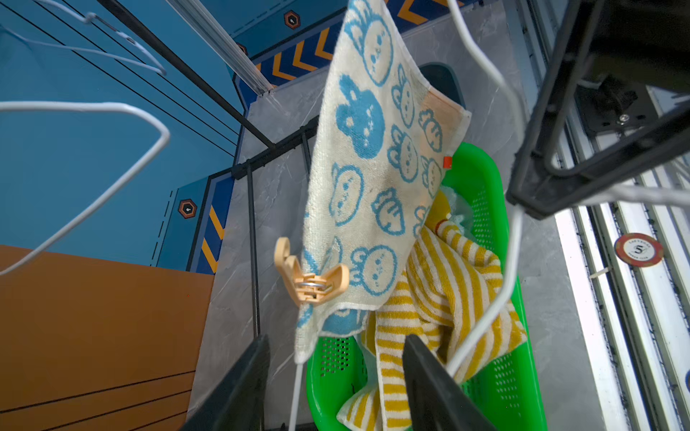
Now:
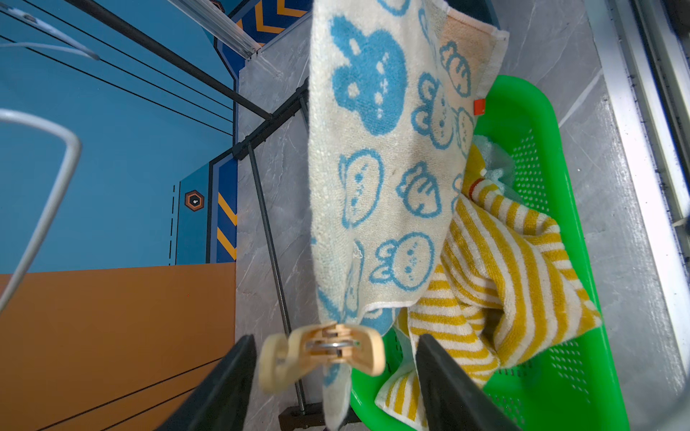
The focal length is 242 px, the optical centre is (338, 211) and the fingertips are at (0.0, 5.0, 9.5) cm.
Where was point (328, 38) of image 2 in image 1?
[337, 85]
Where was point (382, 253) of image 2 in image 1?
[356, 257]
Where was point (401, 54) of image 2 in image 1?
[380, 108]
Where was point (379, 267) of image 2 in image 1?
[352, 270]
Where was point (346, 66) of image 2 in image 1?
[346, 105]
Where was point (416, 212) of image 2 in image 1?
[384, 228]
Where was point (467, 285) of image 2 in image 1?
[427, 302]
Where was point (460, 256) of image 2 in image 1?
[423, 278]
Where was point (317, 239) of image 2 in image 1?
[310, 213]
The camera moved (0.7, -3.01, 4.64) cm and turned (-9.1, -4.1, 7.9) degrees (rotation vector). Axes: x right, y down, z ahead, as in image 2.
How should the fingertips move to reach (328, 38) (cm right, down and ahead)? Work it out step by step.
Match in image 1: (337, 85)
Lens distortion: small, but non-square pixels can throw off triangulation
Depth ≈ 9.7 cm
Right of the camera ≈ -0.4 cm
Down from the camera ≈ -6.5 cm
Offset = (right, down, depth) − fingertips = (-0.4, -6.5, 9.7) − (0.0, 5.0, 9.5) = (-0.4, -11.5, 0.2) cm
Between the fingers? no
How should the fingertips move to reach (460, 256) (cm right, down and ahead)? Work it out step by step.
Match in image 1: (423, 278)
Lens distortion: small, but non-square pixels can throw off triangulation
Depth ≈ 24.1 cm
Right of the camera ≈ 12.2 cm
Down from the camera ≈ 4.2 cm
Offset = (right, down, depth) − fingertips = (12.2, 4.2, 24.1) − (0.0, 5.0, 9.5) = (12.2, -0.8, 14.6) cm
Between the fingers? no
